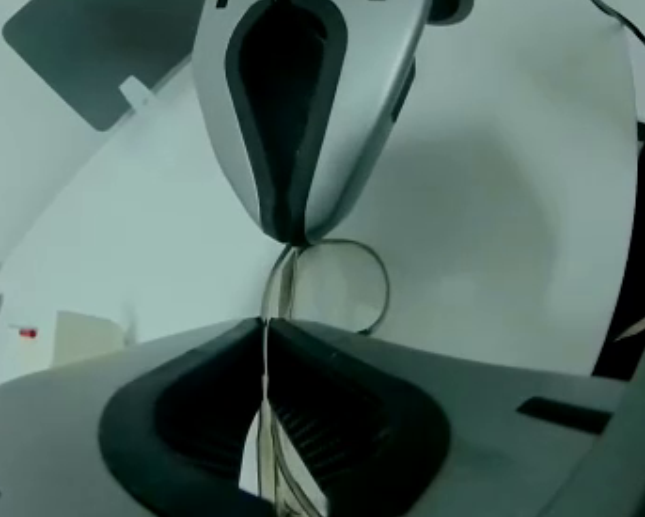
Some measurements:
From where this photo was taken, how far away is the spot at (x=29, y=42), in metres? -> 0.189
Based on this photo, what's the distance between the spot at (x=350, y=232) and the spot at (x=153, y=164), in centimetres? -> 24.9
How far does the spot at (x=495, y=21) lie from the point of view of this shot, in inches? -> 7.5
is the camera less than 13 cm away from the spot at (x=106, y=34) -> no
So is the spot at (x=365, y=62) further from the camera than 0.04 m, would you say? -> yes
